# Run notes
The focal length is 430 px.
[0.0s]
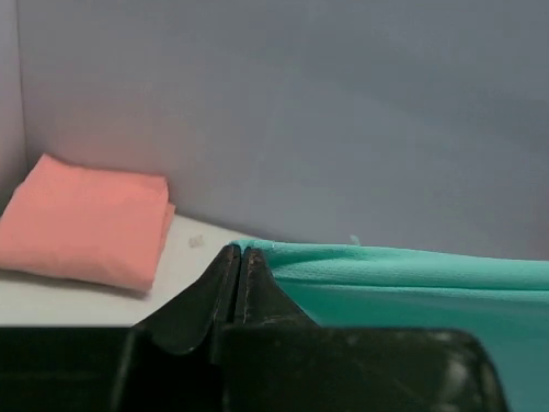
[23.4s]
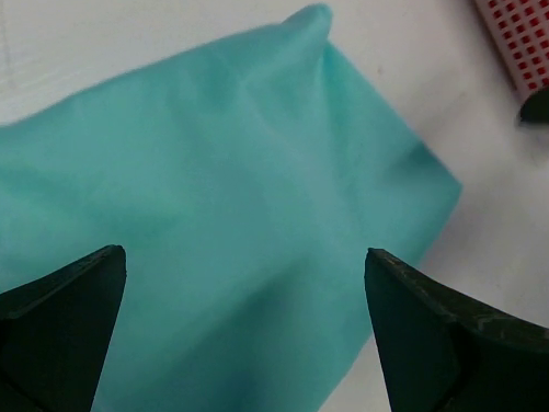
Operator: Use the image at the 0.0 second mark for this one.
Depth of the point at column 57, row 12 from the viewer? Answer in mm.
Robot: From where the picture was taken, the point at column 57, row 12 is about 569 mm away.
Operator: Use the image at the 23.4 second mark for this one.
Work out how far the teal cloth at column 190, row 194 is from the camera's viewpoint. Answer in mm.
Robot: The depth of the teal cloth at column 190, row 194 is 229 mm.
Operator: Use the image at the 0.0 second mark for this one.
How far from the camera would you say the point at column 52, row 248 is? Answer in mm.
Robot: Seen from the camera, the point at column 52, row 248 lies at a depth of 571 mm.
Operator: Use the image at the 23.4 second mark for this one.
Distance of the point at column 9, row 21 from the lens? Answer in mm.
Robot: The point at column 9, row 21 lies at roughly 203 mm from the camera.
